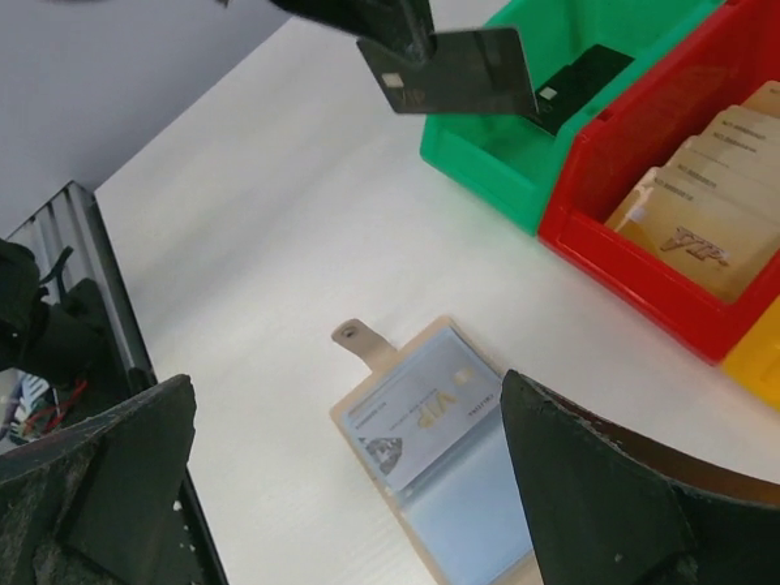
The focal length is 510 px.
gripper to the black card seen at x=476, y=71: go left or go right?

right

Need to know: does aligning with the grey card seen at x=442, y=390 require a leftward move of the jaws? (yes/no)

no

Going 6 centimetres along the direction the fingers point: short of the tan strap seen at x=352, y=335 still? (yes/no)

yes

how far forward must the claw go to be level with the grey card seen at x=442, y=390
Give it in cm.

8.7

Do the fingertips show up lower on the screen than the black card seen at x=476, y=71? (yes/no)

yes

